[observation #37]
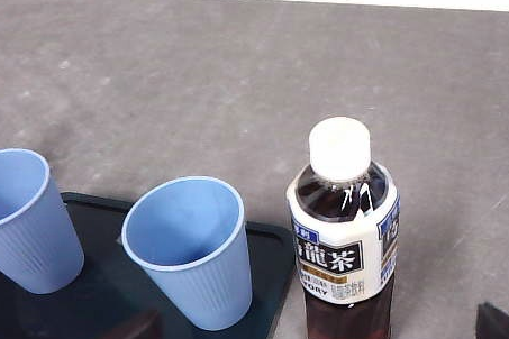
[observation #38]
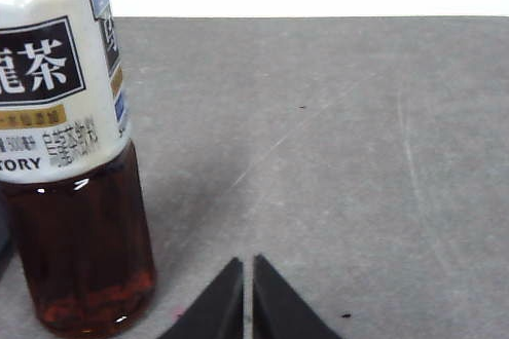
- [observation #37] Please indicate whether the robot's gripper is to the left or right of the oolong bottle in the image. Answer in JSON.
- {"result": "left"}
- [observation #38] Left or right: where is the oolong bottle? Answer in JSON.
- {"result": "left"}
